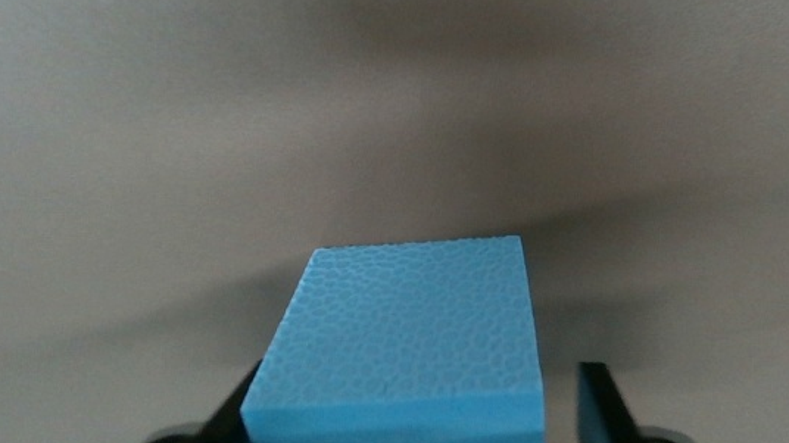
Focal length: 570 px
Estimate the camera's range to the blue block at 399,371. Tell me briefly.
0.118 meters from the camera.
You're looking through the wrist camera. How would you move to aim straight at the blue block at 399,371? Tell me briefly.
Jog 0.004 meters left and 0.023 meters up.
